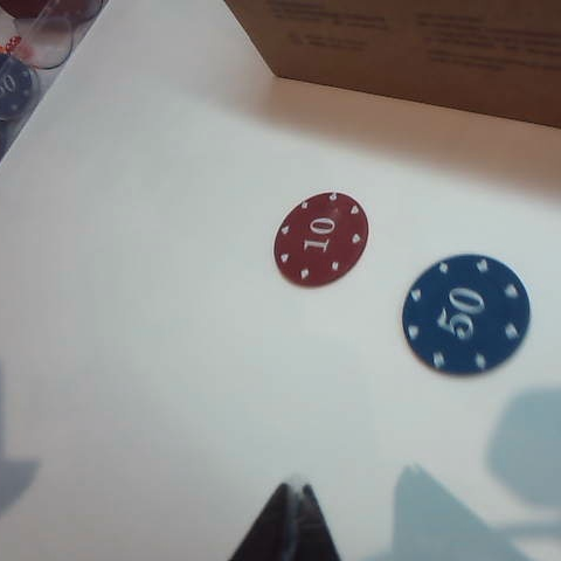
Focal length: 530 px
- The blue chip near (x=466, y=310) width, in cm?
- About 3.8cm.
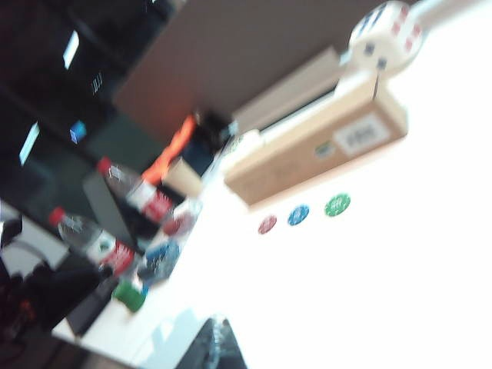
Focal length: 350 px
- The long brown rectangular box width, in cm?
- About 7.7cm.
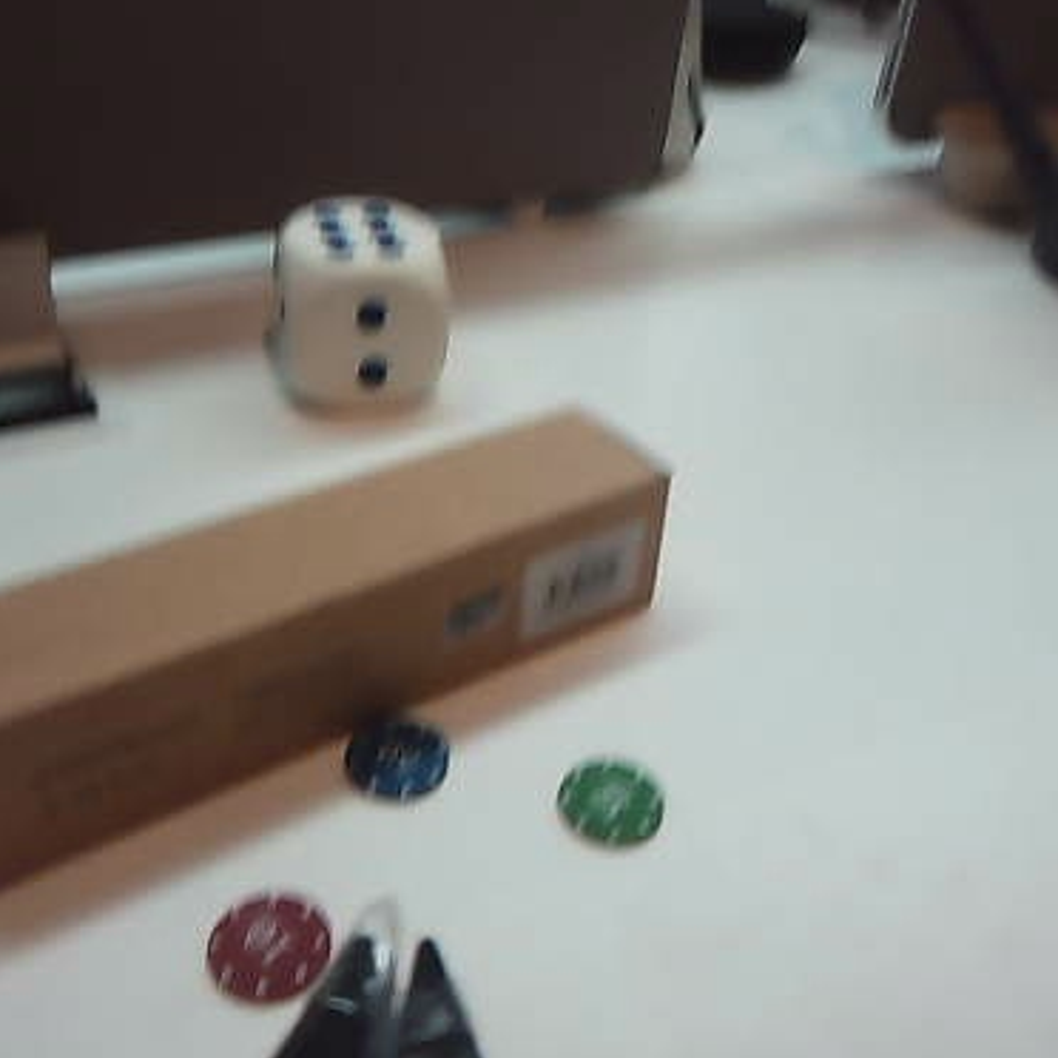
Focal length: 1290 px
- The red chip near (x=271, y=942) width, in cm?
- About 3.8cm.
